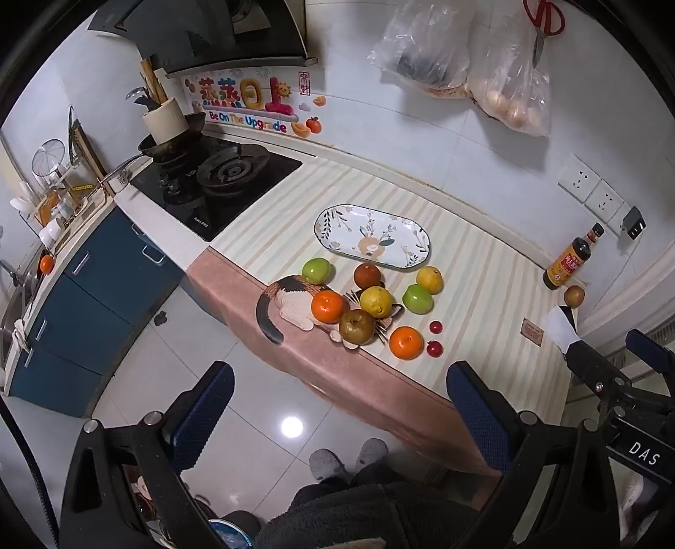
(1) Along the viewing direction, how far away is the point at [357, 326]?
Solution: Approximately 453 millimeters.
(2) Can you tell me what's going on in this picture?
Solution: Someone stands at a kitchen counter where assorted fruit lies near an empty decorated plate, with robot grippers at the edges of the view.
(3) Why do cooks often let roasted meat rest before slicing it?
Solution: Resting helps the meat hold on to more of its juices when it's cut.
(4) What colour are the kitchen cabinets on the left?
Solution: Dark blue
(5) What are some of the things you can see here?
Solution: Fruit, a plate, a stove, a bottle, cabinets
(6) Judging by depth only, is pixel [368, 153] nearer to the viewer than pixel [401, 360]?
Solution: No.
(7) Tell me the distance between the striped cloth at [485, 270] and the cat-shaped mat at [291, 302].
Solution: Approximately 479 millimeters.
